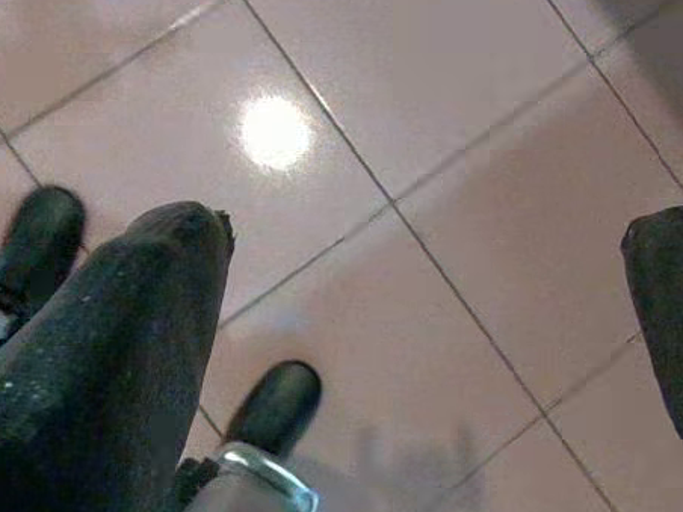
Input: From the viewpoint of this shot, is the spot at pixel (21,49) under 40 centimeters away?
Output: No
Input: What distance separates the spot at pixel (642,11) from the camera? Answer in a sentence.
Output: I'd say 67 centimeters.
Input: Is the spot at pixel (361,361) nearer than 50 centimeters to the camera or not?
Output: No
